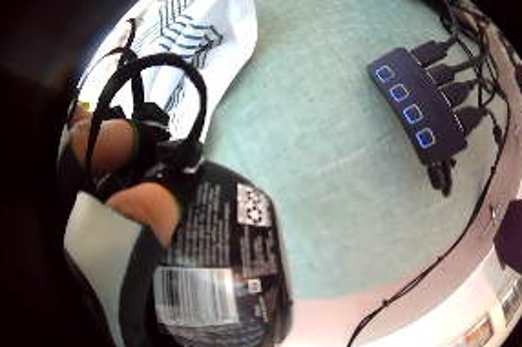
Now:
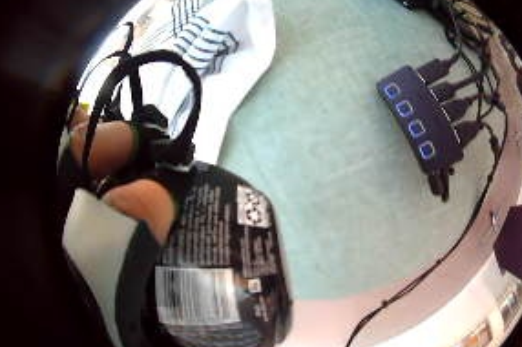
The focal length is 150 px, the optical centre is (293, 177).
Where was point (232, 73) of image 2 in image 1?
[215, 67]
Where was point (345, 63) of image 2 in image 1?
[333, 48]
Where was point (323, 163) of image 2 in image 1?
[312, 155]
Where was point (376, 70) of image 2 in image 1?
[367, 54]
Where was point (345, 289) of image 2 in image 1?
[342, 288]
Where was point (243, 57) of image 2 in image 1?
[226, 50]
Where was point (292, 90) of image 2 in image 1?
[277, 79]
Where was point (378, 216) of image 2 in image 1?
[374, 212]
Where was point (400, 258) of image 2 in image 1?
[399, 256]
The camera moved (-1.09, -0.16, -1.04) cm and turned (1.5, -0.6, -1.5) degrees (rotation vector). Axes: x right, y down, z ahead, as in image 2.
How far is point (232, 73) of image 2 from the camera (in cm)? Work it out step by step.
Same point in image 1: (215, 67)
Lens distortion: too large to triangulate
Depth: about 12.9 cm
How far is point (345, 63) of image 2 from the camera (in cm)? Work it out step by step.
Same point in image 1: (333, 48)
Lens distortion: too large to triangulate
Depth: about 11.1 cm
